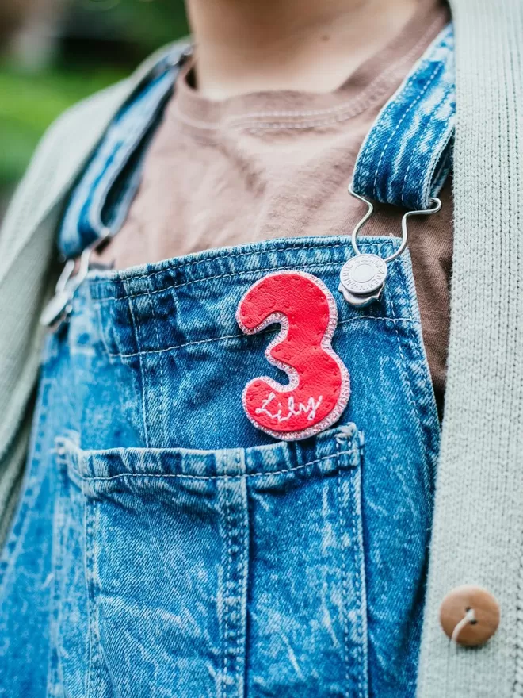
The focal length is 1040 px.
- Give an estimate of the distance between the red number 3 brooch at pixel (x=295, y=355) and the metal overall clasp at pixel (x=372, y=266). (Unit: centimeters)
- About 4.5 cm, straight-line.
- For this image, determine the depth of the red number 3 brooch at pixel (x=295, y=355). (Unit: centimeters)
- Around 40.5 cm.
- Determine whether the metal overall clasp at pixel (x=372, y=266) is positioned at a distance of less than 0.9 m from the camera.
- Yes
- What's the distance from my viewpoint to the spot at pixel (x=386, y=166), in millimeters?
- I'd say 410 mm.
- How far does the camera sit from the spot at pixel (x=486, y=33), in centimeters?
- Maybe 44.3 cm.
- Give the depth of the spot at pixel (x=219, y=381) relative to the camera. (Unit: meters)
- It's 0.422 m away.
